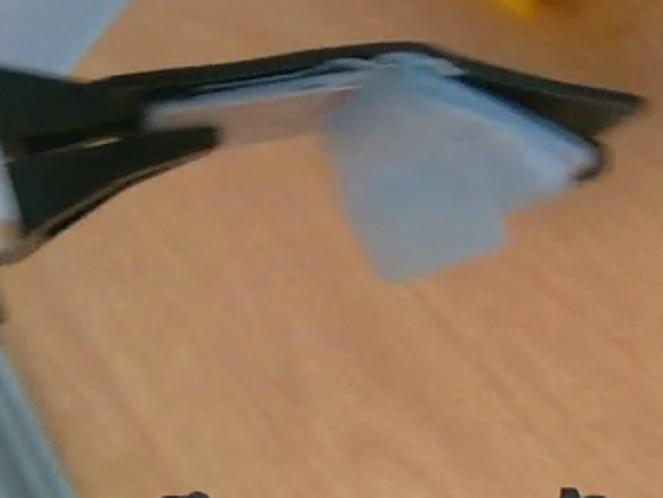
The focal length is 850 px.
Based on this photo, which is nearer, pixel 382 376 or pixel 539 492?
pixel 539 492

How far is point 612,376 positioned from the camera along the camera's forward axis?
34.7 cm

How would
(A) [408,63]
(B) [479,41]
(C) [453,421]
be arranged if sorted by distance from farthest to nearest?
(B) [479,41], (C) [453,421], (A) [408,63]

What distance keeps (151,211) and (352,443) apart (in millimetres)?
202

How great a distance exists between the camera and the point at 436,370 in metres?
0.388

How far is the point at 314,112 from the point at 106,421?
29.4cm

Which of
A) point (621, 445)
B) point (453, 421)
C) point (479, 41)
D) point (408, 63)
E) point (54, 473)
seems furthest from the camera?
point (54, 473)

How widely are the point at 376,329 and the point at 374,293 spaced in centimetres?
1.9

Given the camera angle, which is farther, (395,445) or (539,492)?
(395,445)

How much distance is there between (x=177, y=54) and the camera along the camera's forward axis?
55.1 cm

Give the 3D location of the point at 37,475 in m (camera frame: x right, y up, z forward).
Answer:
(-0.167, -0.129, 0.490)

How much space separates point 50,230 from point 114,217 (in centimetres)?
28.1

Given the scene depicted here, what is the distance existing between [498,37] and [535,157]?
0.687 ft

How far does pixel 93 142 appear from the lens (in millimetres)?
245

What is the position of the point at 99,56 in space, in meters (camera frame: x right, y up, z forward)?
(-0.159, 0.133, 0.591)

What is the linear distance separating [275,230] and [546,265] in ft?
0.504

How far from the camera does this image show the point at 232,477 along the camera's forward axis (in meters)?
0.426

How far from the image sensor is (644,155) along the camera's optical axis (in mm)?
371

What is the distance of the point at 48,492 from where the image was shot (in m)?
0.482

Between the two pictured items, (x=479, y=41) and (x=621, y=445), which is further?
(x=479, y=41)

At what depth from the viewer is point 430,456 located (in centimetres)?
37.6

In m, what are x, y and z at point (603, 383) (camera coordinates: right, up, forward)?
(0.114, -0.056, 0.348)

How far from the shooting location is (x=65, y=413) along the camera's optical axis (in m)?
0.497
